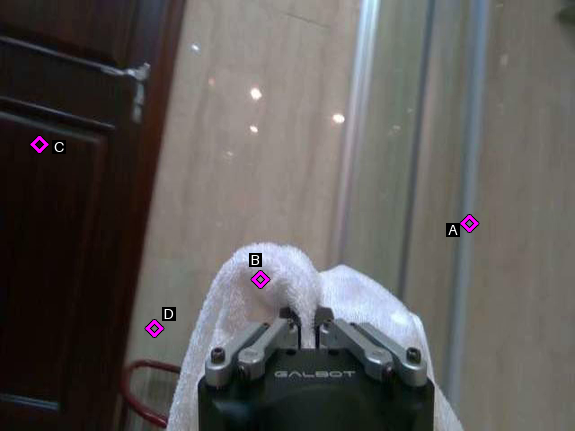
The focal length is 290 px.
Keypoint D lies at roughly 0.755 metres from the camera.
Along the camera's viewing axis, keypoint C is 0.849 metres out.
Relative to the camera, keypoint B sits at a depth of 0.209 metres.
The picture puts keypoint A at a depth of 0.873 metres.
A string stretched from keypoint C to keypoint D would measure 0.547 metres.
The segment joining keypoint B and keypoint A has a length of 0.865 metres.
